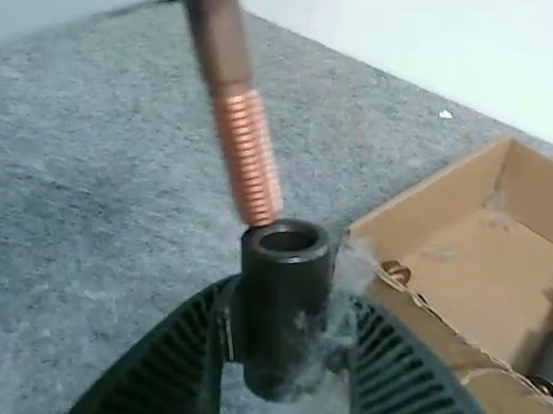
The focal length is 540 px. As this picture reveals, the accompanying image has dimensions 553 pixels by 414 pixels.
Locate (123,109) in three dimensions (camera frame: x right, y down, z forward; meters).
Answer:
(-0.107, -0.069, 0.392)

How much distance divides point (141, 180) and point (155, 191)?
0.01 m

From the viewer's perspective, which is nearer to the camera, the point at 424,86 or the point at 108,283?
the point at 108,283

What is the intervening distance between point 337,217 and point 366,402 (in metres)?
0.24

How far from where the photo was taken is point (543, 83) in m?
0.42

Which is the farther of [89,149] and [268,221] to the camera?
[89,149]

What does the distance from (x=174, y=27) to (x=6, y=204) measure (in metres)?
0.27

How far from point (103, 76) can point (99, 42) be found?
2.39 inches

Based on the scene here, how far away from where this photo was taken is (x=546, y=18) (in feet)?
1.31

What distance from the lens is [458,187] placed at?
0.31m

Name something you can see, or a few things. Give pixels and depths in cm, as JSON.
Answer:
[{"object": "sleeve", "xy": [285, 281], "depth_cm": 10.5}, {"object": "bolt", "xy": [240, 155], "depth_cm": 10.8}]

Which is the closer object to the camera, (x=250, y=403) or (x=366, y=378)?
(x=366, y=378)

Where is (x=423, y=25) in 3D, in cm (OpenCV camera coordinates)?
(12.7, -15.7, 46.0)

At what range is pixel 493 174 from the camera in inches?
13.09

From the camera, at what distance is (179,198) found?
325 millimetres

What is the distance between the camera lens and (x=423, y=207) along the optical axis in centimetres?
28.7

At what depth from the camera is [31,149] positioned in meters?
0.34

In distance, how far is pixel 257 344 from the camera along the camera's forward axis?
112 mm
